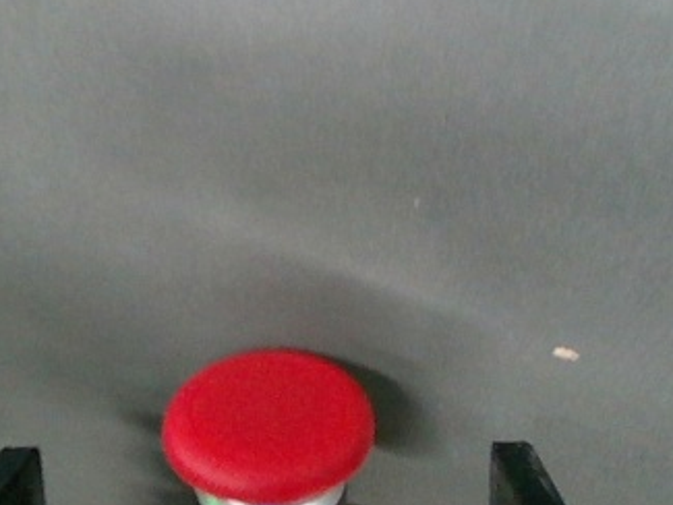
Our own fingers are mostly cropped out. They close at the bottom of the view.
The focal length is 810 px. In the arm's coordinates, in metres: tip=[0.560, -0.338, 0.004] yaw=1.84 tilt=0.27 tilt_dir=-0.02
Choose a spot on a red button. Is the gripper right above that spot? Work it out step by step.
Red button: at (270, 427)
Where the gripper would land: (270, 500)
Error right in the image ≈ 0.003 m
Error up in the image ≈ 0.028 m
Image right, in the arm's axes = (cos(yaw), sin(yaw)) = (cos(1.84), sin(1.84)) = (-0.266, 0.964)
Image up, in the arm's axes = (-sin(yaw), cos(yaw)) = (-0.964, -0.266)
Move = error right × image right + error up × image up = 0.003 × (-0.266, 0.964) + 0.028 × (-0.964, -0.266) = (-0.028, -0.005) m
New position = tip + move = (0.560, -0.338) + (-0.028, -0.005) = (0.532, -0.343) m
Distance to move = √((-0.028)² + (-0.005)²) = 0.028 m
Lined up (within 0.02 m)? 0.028 ≥ 0.02, so no
